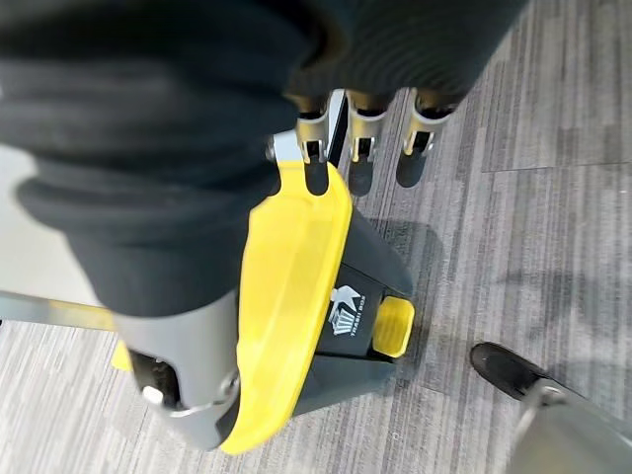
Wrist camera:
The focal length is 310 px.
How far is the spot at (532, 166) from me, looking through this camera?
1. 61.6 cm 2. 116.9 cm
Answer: 1
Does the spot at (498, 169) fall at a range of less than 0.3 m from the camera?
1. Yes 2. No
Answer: 2
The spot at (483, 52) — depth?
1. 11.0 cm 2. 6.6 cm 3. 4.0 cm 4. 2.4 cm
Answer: 2
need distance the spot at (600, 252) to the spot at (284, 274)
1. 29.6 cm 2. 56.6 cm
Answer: 2
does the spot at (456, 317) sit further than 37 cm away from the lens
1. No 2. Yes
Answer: 2
